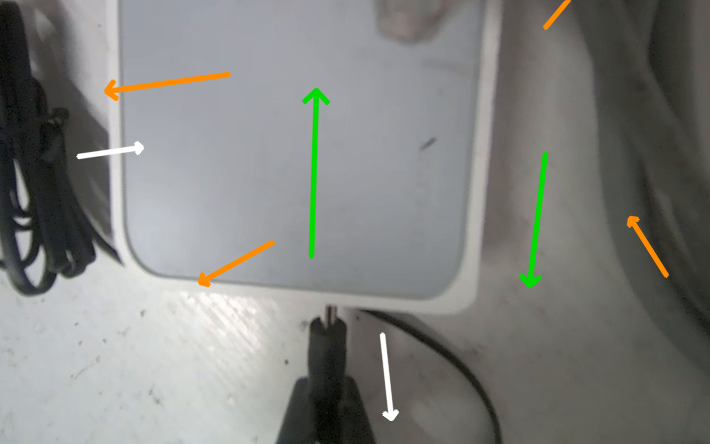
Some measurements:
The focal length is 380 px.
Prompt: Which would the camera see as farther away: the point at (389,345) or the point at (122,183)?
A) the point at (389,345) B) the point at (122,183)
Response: A

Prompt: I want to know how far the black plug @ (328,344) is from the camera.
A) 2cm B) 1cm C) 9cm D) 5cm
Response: C

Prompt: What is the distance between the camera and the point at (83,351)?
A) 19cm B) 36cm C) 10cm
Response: C

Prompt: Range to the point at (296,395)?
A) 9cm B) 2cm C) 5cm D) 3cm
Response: A

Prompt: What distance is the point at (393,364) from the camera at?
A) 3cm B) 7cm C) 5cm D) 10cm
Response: D

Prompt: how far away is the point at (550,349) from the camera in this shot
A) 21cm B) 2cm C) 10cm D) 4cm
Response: C

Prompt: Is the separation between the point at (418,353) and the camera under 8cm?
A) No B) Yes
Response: A

